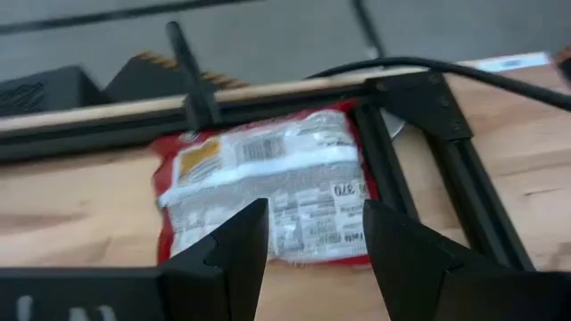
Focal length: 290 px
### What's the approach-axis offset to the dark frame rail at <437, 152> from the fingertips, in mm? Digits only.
98

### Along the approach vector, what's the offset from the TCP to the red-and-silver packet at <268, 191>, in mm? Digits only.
52

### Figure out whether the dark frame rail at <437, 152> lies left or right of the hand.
right

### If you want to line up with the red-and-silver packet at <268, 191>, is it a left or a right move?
left

